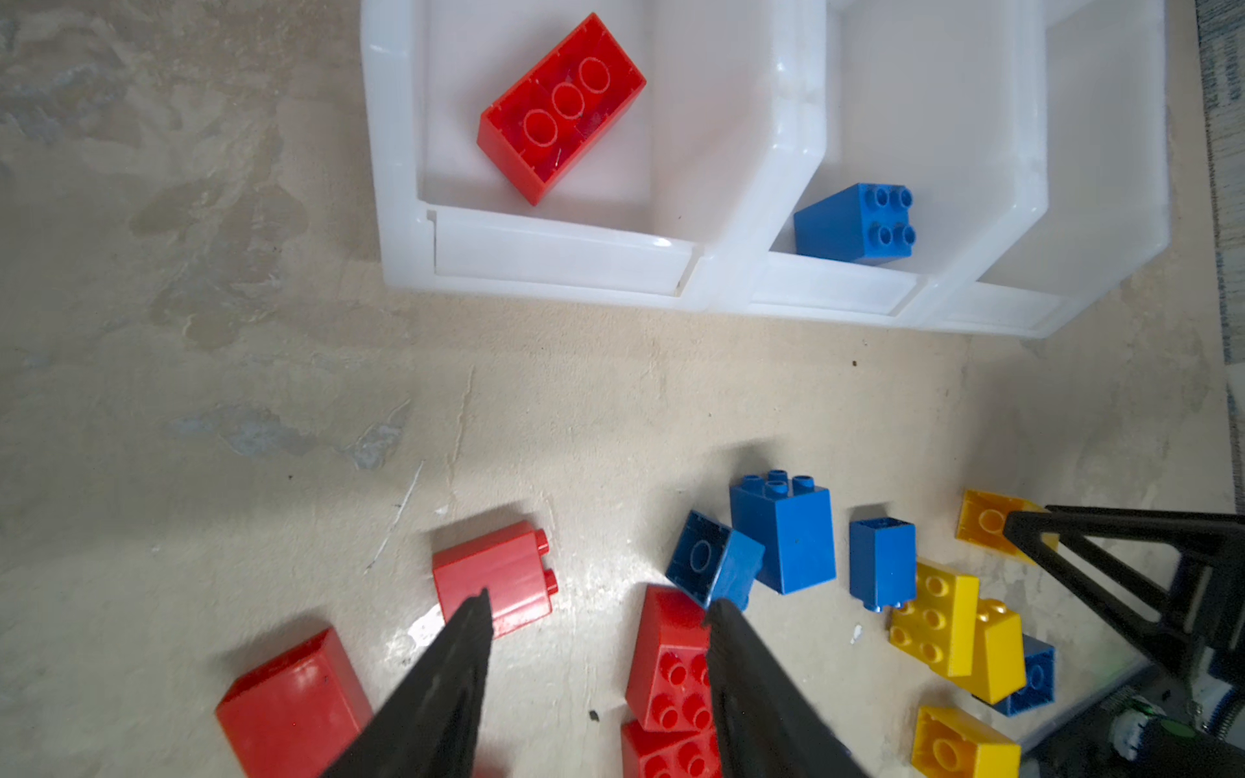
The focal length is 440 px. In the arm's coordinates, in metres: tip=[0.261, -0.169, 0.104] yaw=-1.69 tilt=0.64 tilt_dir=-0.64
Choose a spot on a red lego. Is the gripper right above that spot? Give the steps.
Red lego: pixel (498, 566)
Where the gripper would land: (528, 537)
Gap right in the image ~ -0.011 m
Gap up in the image ~ -0.009 m
Image right, in the arm's axes = (cos(yaw), sin(yaw)) = (cos(-1.69), sin(-1.69)) = (-0.119, -0.993)
Image up, in the arm's axes = (-sin(yaw), cos(yaw)) = (0.993, -0.119)
Move = gap right * image right + gap up * image up = -0.011 * (-0.119, -0.993) + (-0.009) * (0.993, -0.119) = (-0.008, 0.012) m
Goal = tip + move = (0.261, -0.169) + (-0.008, 0.012) = (0.253, -0.157) m
Length of the move = sqrt((-0.008)**2 + 0.012**2) = 0.014 m
Lined up (within 0.02 m)? 0.014 < 0.02, so yes
